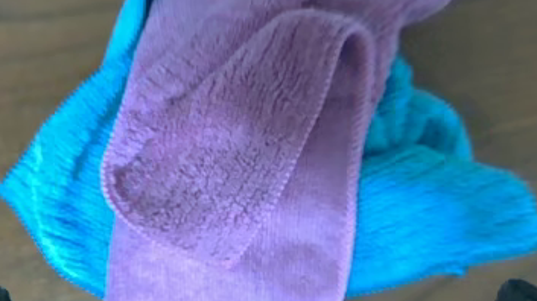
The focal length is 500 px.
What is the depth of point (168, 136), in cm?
20.8
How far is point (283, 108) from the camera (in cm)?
19.0
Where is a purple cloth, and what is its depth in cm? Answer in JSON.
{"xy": [268, 46], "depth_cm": 19.2}
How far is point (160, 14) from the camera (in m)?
0.234
